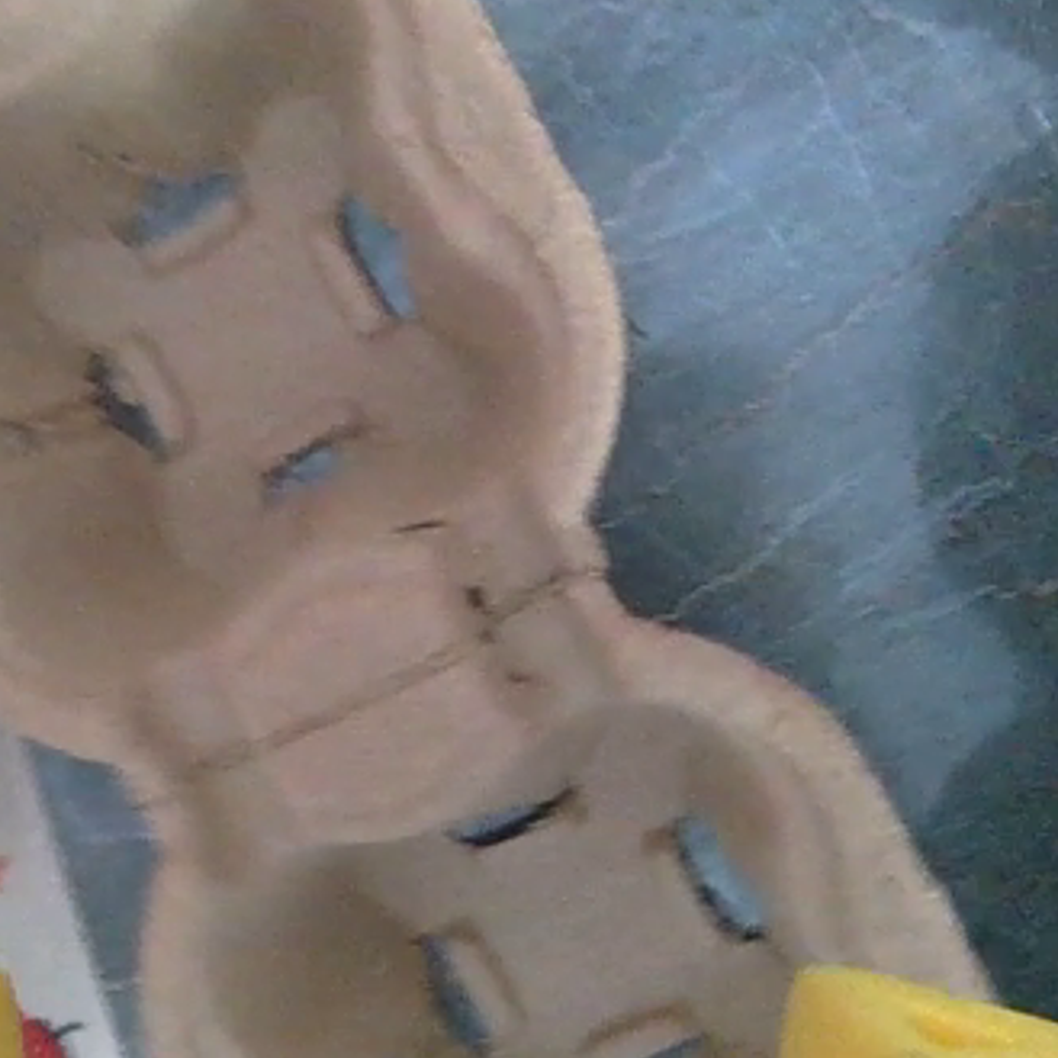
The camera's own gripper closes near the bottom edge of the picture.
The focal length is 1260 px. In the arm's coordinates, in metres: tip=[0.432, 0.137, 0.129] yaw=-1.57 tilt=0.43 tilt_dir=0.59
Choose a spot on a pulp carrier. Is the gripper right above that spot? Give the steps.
Pulp carrier: at (255, 435)
Spot straight below the gripper: (530, 782)
Gap right in the image ~ -0.051 m
Gap up in the image ~ 0.043 m
Image right, in the arm's axes = (cos(yaw), sin(yaw)) = (cos(-1.57), sin(-1.57)) = (0.001, -1.000)
Image up, in the arm's axes = (-sin(yaw), cos(yaw)) = (1.000, 0.001)
Move = gap right * image right + gap up * image up = -0.051 * (0.001, -1.000) + 0.043 * (1.000, 0.001) = (0.043, 0.051) m
New position = tip + move = (0.432, 0.137) + (0.043, 0.051) = (0.475, 0.188) m
Distance to move = sqrt(0.043**2 + 0.051**2) = 0.067 m
Lined up (within 0.02 m)? 0.067 >= 0.02, so no
